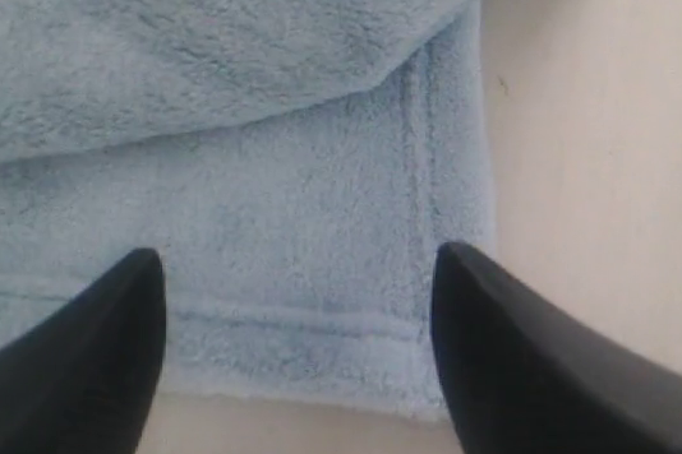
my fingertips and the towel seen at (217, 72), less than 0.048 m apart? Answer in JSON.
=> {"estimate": false}
